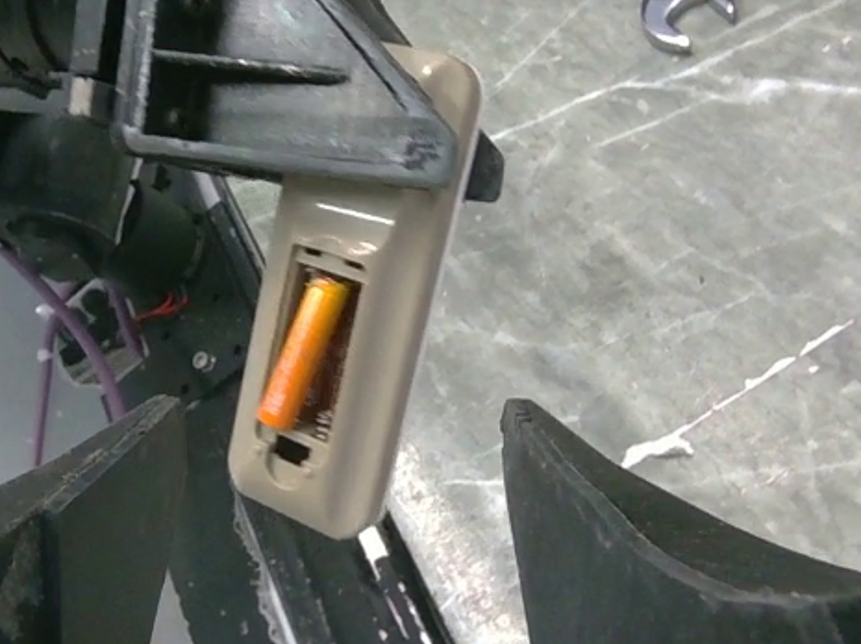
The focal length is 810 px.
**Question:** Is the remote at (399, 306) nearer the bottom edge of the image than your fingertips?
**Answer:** No.

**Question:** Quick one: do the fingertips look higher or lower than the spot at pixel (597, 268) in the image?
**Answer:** The fingertips are lower in the image.

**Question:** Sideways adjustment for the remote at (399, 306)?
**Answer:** 0.013 m right, roughly.

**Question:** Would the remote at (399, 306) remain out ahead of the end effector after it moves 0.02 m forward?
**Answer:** yes

